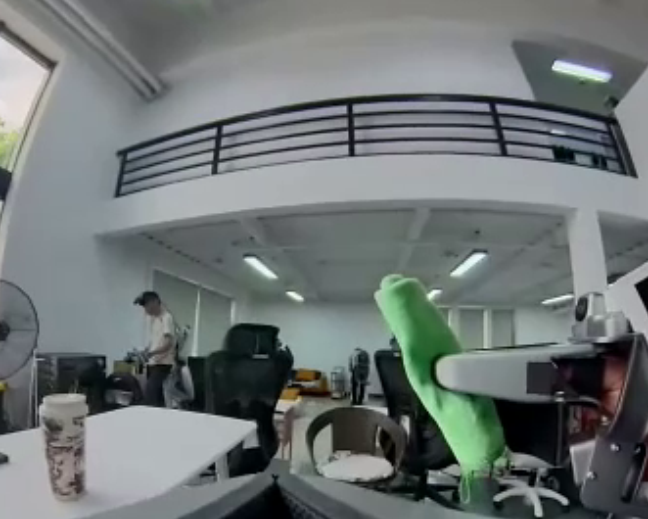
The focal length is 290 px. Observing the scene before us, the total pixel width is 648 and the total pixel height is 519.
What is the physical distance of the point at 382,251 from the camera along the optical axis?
4.560 m

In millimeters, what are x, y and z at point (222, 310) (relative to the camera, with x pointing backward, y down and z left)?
(-6591, 1150, 2382)

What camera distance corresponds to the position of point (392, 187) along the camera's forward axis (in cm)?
271.3

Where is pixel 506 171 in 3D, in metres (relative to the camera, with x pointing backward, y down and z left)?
(-2.582, -0.842, -1.641)

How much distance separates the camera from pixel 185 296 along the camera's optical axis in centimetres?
524.0

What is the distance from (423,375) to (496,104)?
3.693 meters

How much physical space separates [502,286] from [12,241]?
735.5 centimetres

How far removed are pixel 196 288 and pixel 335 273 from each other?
283.2 cm

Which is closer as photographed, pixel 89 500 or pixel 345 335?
pixel 89 500

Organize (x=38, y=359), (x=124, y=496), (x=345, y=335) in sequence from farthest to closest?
(x=345, y=335)
(x=38, y=359)
(x=124, y=496)

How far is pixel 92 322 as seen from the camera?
2.969 metres

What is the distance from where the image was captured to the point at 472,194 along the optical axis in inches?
101.45

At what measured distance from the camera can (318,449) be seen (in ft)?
4.799

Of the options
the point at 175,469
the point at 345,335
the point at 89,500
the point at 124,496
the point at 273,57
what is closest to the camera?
the point at 89,500

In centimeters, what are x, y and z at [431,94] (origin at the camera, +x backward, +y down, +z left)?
(-304.0, -174.9, -114.8)

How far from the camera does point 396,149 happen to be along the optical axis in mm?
3025

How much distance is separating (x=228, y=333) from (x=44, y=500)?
1121mm

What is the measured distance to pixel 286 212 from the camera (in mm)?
2997

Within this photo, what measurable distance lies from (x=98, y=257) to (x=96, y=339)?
3.576 ft

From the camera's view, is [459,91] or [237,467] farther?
[459,91]

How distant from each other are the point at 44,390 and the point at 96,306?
1520 millimetres

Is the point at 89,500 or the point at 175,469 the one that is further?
the point at 175,469

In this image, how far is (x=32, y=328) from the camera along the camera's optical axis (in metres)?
1.679
